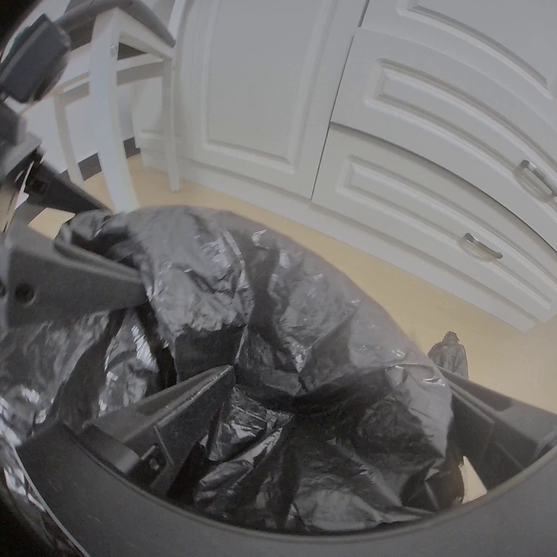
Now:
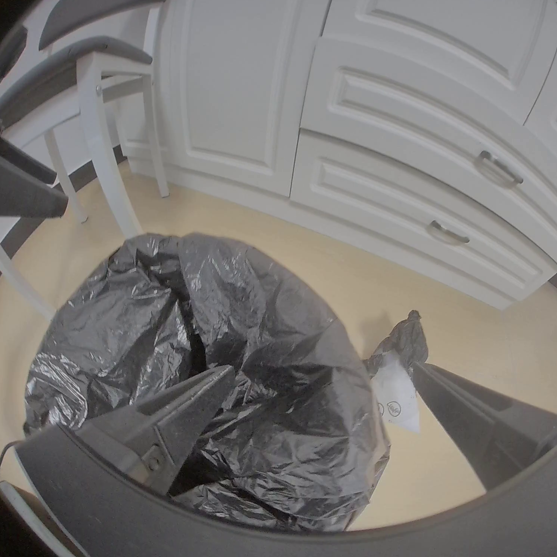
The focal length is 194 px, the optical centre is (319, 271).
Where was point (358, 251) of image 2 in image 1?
[382, 263]
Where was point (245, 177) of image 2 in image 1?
[264, 174]
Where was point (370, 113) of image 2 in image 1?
[409, 110]
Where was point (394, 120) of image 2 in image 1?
[435, 120]
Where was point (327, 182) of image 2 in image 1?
[355, 184]
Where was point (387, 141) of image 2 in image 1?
[425, 142]
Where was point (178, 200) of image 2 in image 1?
[188, 196]
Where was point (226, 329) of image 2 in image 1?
moved
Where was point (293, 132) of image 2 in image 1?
[322, 127]
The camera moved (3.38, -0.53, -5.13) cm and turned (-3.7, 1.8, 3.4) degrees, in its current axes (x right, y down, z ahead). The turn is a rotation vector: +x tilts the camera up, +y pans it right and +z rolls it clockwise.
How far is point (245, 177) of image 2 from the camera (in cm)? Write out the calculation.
Same point in image 1: (264, 174)
Lens distortion: too large to triangulate
Depth: about 47.2 cm
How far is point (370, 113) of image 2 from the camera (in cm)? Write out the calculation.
Same point in image 1: (409, 110)
Lens distortion: too large to triangulate
Depth: about 28.6 cm
